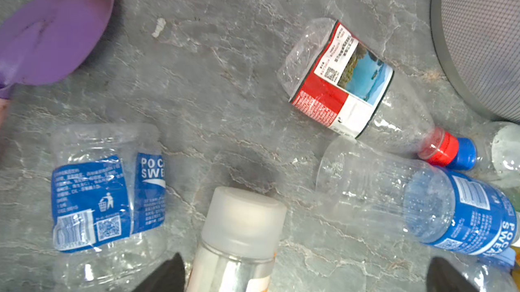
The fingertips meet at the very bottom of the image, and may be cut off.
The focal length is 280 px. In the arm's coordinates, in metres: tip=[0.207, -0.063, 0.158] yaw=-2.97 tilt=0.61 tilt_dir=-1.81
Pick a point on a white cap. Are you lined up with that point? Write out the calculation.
White cap: at (243, 223)
Where the gripper would land if lowered vertically: (254, 210)
Gap right in the picture ~ -0.007 m
Gap up in the picture ~ -0.008 m
Picture right, in the arm's axes = (cos(yaw), sin(yaw)) = (cos(-2.97), sin(-2.97)) = (-0.985, -0.171)
Picture up, in the arm's axes = (-sin(yaw), cos(yaw)) = (0.171, -0.985)
Move = gap right * picture right + gap up * picture up = -0.007 * (-0.985, -0.171) + (-0.008) * (0.171, -0.985) = (0.006, 0.009) m
Goal = tip + move = (0.207, -0.063) + (0.006, 0.009) = (0.213, -0.054) m
Length of the move = sqrt(0.006**2 + 0.009**2) = 0.011 m
Lined up (within 0.02 m)? 0.011 < 0.02, so yes
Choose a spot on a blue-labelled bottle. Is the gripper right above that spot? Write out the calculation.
Blue-labelled bottle: at (453, 210)
Where the gripper would land if lowered vertically: (254, 210)
Gap right in the picture ~ 0.153 m
Gap up in the picture ~ -0.005 m
Picture right, in the arm's axes = (cos(yaw), sin(yaw)) = (cos(-2.97), sin(-2.97)) = (-0.985, -0.171)
Picture up, in the arm's axes = (-sin(yaw), cos(yaw)) = (0.171, -0.985)
Move = gap right * picture right + gap up * picture up = 0.153 * (-0.985, -0.171) + (-0.005) * (0.171, -0.985) = (-0.152, -0.021) m
Goal = tip + move = (0.207, -0.063) + (-0.152, -0.021) = (0.055, -0.084) m
Length of the move = sqrt((-0.152)**2 + (-0.021)**2) = 0.153 m
Lined up (within 0.02 m)? 0.153 >= 0.02, so no
